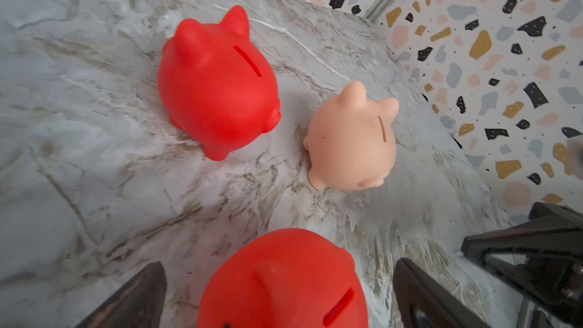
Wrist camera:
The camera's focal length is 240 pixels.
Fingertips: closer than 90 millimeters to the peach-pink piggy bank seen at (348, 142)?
no
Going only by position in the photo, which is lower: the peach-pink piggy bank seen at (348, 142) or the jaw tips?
the jaw tips
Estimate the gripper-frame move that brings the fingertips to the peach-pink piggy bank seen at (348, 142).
74 millimeters right, 31 millimeters down, 164 millimeters forward
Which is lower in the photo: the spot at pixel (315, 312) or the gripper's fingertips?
the spot at pixel (315, 312)
